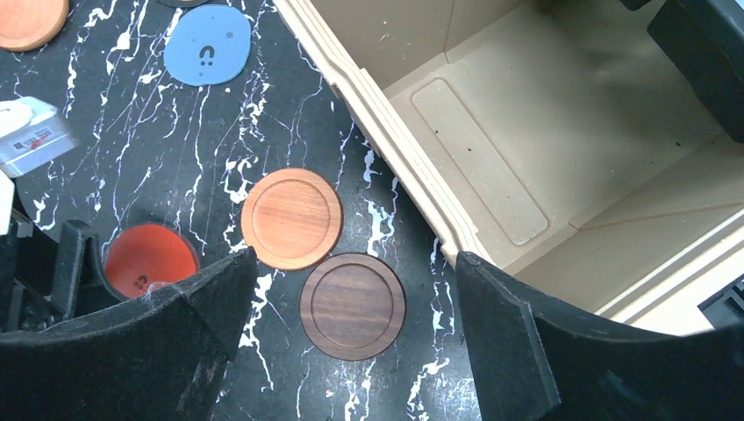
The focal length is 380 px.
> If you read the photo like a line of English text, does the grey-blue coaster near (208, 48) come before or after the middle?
Before.
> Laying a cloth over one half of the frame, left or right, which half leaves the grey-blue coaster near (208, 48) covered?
Left.
